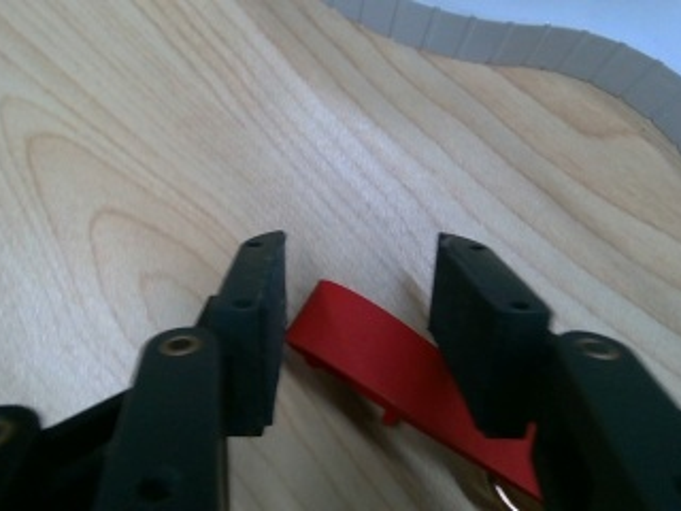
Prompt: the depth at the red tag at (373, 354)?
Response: around 0.086 m

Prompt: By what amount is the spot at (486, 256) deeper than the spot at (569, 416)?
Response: around 0.025 m

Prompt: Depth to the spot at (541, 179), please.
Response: around 0.127 m

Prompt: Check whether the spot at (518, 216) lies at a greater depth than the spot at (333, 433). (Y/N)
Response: Y

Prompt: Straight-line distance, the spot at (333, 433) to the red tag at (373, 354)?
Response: around 0.027 m

